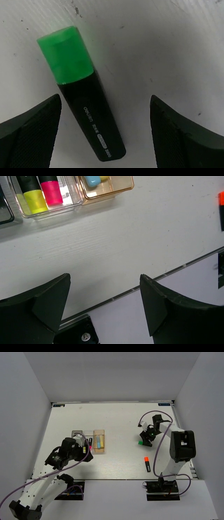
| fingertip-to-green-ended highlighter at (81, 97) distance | 1.6 centimeters |
